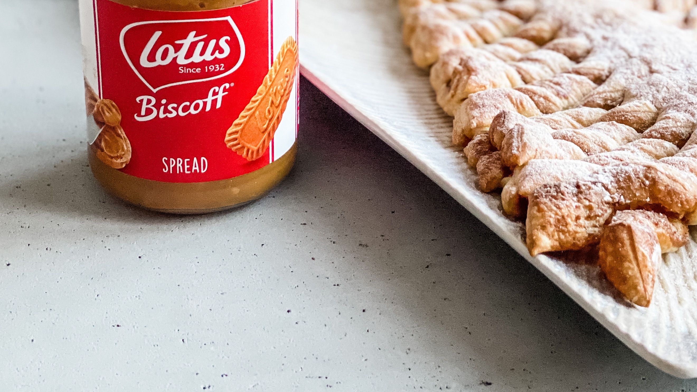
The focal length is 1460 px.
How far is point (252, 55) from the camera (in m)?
0.51
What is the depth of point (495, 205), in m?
0.52
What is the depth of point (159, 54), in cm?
49.7
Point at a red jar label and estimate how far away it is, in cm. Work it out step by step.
Location: (190, 86)
Edge pixels: (87, 90), (296, 82)
Apparent size = sqrt((296 - 87)**2 + (90 - 82)**2) = 209 px
Physical size ~ 7.3 cm
Depth = focal length * physical size / apparent size = 1460 * 7.3 / 209 = 51.0 cm
